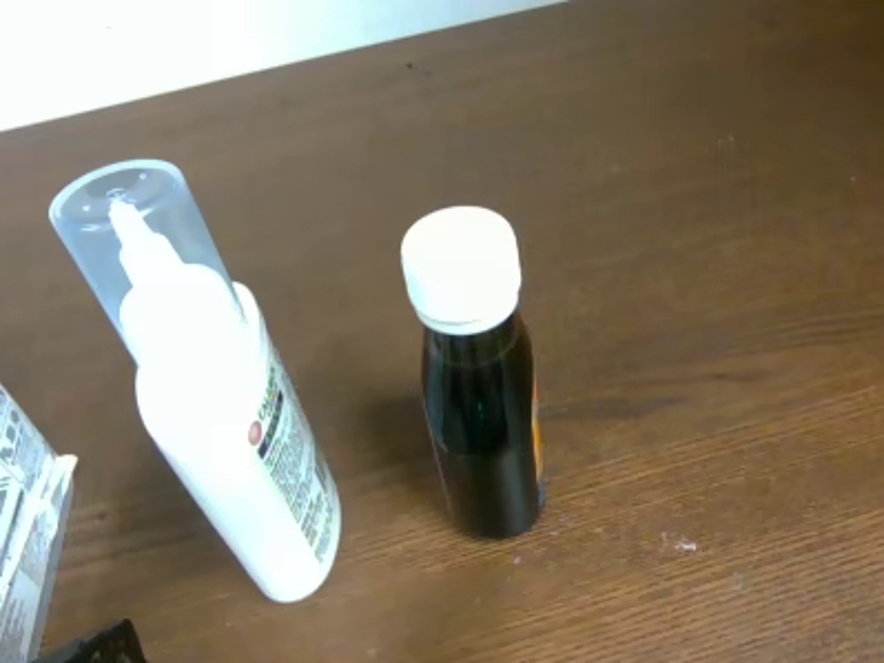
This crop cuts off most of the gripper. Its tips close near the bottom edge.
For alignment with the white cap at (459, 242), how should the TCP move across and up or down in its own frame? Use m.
left by 0.008, up by 0.030
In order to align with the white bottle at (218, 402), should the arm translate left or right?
left
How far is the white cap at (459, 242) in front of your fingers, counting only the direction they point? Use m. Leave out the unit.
0.112
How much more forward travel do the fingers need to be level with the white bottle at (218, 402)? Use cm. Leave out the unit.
9.1
